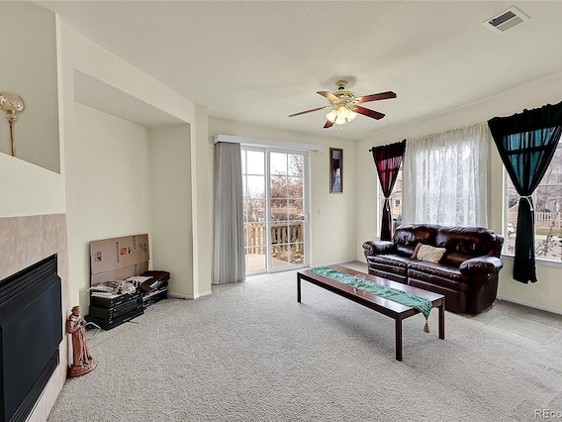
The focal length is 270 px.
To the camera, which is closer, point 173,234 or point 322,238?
point 173,234

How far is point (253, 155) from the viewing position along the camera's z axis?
186 inches

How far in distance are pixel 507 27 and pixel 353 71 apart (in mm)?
1234

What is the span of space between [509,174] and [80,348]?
4.82 meters

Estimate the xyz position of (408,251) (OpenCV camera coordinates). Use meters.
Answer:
(1.97, 0.62, 4.23)

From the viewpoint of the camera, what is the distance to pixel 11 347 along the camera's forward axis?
1.28 metres

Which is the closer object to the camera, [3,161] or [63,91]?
[3,161]

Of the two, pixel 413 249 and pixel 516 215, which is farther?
pixel 413 249

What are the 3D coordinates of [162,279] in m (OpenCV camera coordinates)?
(-1.55, 0.90, 3.60)

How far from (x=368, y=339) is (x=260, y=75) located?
2861mm

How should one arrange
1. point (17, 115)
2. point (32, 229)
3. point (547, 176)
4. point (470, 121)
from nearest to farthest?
1. point (32, 229)
2. point (17, 115)
3. point (547, 176)
4. point (470, 121)

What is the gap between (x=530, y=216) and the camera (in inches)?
126

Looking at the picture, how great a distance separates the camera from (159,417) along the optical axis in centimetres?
166

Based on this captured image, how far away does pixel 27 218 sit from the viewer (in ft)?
4.92

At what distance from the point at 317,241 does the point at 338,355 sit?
319 cm

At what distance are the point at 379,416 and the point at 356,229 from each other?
452 centimetres

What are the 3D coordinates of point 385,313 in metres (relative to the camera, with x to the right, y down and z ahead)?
(0.86, 0.84, 2.24)

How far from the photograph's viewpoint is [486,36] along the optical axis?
2.27m

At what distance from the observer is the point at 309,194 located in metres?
5.29

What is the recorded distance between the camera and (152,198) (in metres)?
3.86

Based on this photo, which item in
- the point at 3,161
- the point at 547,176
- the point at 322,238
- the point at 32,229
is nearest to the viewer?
the point at 3,161

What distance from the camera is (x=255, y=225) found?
4783 mm

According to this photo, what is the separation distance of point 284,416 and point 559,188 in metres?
3.77
